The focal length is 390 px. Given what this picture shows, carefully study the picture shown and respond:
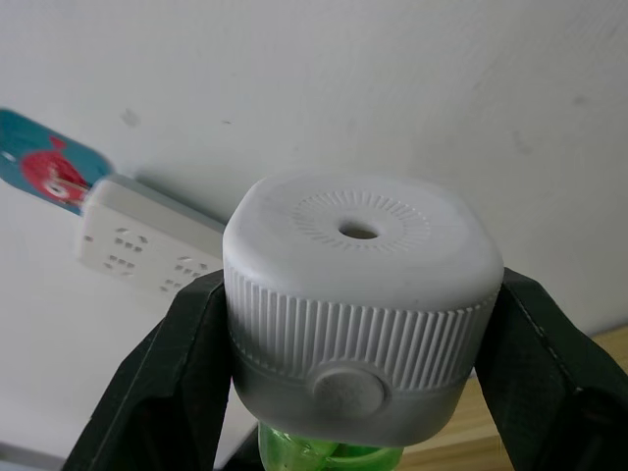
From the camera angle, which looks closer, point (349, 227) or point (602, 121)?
point (349, 227)

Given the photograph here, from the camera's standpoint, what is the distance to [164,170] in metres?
0.235

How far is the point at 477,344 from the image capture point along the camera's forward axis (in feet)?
0.243

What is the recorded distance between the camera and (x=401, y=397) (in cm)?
7.2

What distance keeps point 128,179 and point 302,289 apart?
202 millimetres

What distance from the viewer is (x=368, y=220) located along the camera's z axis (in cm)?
8.5

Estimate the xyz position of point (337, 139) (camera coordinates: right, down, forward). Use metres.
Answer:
(0.011, -0.051, 0.201)

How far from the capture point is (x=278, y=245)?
0.233 feet

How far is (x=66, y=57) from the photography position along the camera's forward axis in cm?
18.7

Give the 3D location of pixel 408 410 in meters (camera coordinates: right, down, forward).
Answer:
(0.018, 0.034, 0.074)

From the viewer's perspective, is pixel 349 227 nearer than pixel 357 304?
No

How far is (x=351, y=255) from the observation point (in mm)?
70

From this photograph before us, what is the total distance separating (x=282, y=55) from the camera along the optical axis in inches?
6.80

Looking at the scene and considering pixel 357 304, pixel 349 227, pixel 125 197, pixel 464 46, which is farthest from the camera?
pixel 125 197

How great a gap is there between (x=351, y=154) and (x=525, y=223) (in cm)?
11.0

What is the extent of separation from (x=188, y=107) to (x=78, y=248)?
0.442 ft

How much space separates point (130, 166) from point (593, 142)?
25.4cm

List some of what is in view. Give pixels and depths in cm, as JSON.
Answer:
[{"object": "mosquito repellent heater", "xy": [360, 293], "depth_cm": 6.4}]
